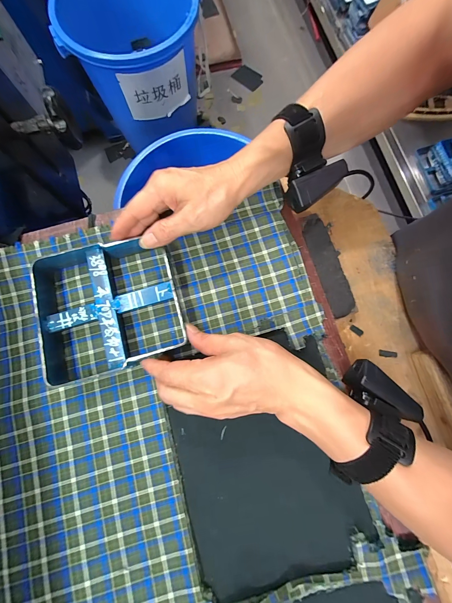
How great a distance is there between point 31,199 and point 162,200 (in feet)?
1.264

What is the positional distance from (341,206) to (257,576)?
466 mm

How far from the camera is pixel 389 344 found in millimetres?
328

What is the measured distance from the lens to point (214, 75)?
5.076ft

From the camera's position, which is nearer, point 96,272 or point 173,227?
point 173,227

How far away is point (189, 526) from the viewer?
25.5 centimetres

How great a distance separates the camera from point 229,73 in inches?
62.21

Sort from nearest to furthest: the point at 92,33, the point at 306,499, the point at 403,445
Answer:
1. the point at 403,445
2. the point at 306,499
3. the point at 92,33

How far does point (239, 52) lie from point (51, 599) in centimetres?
239.7

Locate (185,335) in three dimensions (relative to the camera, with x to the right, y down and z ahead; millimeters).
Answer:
(-43, 35, 256)

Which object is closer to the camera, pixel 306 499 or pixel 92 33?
pixel 306 499

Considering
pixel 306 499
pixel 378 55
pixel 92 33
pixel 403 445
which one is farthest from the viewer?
pixel 92 33

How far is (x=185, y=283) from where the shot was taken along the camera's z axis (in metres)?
0.303

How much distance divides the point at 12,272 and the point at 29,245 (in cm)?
3.9

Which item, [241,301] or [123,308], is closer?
[123,308]

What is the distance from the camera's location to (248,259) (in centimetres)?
30.9

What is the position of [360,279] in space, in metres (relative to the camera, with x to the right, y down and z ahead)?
(0.192, -0.032, 0.344)

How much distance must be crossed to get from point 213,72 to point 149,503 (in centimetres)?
210.9

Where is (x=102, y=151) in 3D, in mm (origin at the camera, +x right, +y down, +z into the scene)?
(-760, -926, 1493)

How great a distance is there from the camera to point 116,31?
1189 mm

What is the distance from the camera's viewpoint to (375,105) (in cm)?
24.3

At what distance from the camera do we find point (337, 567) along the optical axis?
0.824 feet

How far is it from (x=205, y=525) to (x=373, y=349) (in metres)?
0.290
